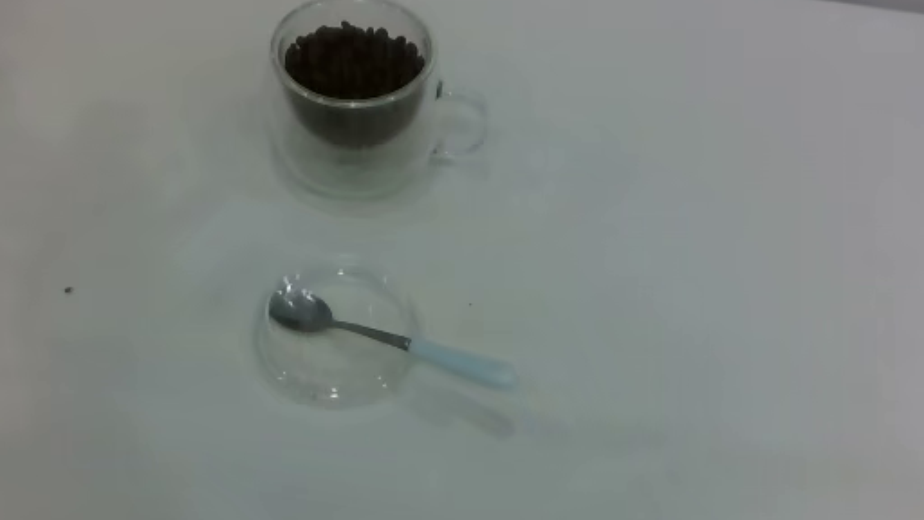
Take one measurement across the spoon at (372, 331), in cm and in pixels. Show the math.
Real size ~ 13.2 cm
Endpoints: (269, 302), (512, 371)
Size in the image = sqrt((512 - 269)**2 + (371 - 302)**2) = 253 px
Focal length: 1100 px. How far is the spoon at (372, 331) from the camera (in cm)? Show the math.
Distance = focal length * real size / size in the image = 1100 * 13.2 / 253 = 57.4 cm
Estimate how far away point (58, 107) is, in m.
0.66
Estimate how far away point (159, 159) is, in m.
0.64
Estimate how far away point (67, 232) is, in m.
0.61
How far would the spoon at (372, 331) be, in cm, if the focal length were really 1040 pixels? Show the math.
Distance = focal length * real size / size in the image = 1040 * 13.2 / 253 = 54.3 cm
